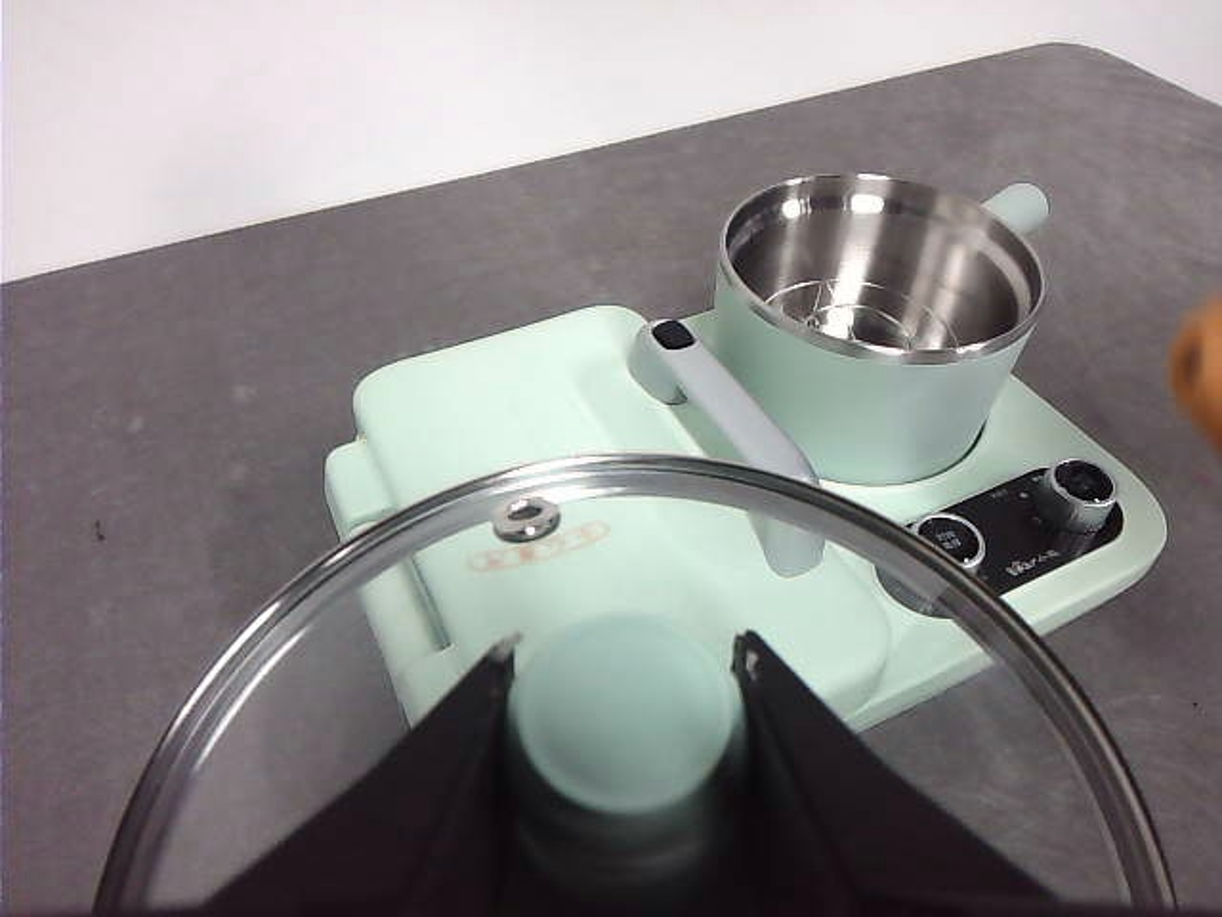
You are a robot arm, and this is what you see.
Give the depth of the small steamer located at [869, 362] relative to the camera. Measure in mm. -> About 378 mm.
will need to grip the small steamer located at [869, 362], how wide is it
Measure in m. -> About 0.142 m.
